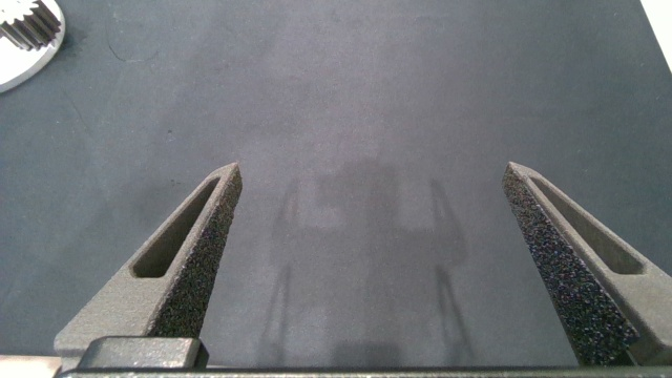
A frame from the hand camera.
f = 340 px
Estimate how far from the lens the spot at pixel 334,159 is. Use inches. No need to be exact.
10 inches

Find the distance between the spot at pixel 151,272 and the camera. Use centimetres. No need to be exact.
8 centimetres

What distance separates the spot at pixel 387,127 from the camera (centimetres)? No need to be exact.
27 centimetres

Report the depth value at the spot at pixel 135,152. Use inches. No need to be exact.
10 inches

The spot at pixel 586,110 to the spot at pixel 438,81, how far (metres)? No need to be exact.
0.12 metres

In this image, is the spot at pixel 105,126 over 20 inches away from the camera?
no

